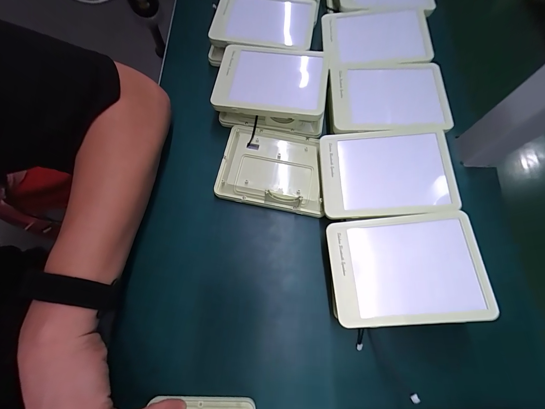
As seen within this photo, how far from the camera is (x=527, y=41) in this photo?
0.554 metres

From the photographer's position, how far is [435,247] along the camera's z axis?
10.41 inches

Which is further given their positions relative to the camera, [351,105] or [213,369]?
[351,105]

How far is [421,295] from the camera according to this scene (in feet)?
0.892

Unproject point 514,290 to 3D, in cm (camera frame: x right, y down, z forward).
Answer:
(29.5, 10.5, 32.4)

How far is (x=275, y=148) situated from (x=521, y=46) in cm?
63.2

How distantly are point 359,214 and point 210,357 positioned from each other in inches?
8.25

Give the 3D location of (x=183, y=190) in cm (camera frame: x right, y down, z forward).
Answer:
(-10.7, -1.7, 31.7)

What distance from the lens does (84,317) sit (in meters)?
0.218

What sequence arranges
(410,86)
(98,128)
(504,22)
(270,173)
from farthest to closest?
(504,22), (410,86), (270,173), (98,128)

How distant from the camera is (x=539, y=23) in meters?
0.527

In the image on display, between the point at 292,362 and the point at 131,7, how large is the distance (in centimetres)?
79.8

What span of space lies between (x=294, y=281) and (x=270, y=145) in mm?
166

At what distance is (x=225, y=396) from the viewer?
252mm

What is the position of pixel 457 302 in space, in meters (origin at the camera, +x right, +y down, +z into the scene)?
(0.183, 0.096, 0.261)

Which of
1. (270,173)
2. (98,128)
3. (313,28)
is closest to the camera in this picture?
(98,128)

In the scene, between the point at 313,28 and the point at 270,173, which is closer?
the point at 270,173

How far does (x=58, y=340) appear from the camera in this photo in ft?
0.661

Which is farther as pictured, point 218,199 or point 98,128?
point 218,199

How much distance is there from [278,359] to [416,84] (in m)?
0.381

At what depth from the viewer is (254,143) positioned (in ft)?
1.071

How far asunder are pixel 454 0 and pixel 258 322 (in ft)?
2.296

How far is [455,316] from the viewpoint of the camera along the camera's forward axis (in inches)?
9.17
